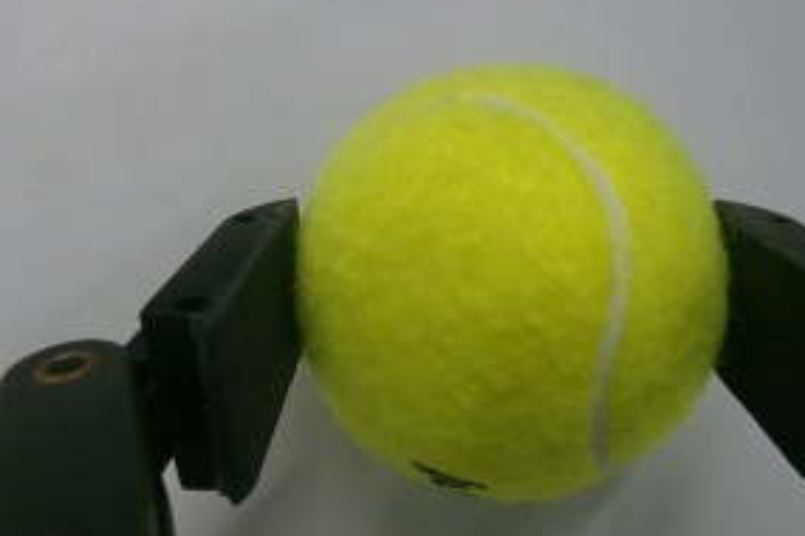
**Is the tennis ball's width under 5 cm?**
No.

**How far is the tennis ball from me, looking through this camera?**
About 7.5 cm.

